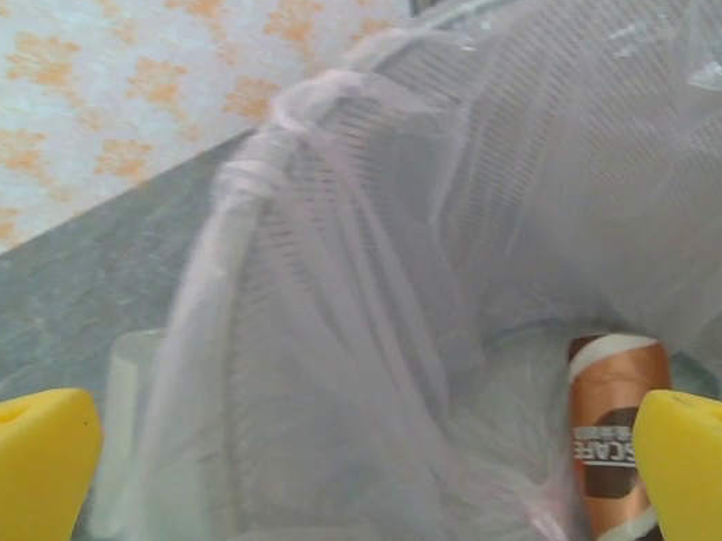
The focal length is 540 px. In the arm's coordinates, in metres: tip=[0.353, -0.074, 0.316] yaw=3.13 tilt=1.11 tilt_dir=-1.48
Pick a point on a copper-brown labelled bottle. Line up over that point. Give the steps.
Copper-brown labelled bottle: at (617, 431)
Spot straight below the gripper: below the image
Error right in the image ~ 0.086 m
Error up in the image ~ 0.047 m
Image right, in the arm's axes = (cos(yaw), sin(yaw)) = (cos(3.13), sin(3.13)) = (-1.000, 0.012)
Image up, in the arm's axes = (-sin(yaw), cos(yaw)) = (-0.012, -1.000)
Move = error right * image right + error up * image up = 0.086 * (-1.000, 0.012) + 0.047 * (-0.012, -1.000) = (-0.087, -0.046) m
New position = tip + move = (0.353, -0.074) + (-0.087, -0.046) = (0.266, -0.120) m
Length of the move = sqrt((-0.087)**2 + (-0.046)**2) = 0.098 m
Lined up before the move (within 0.02 m)? 0.098 >= 0.02, so no
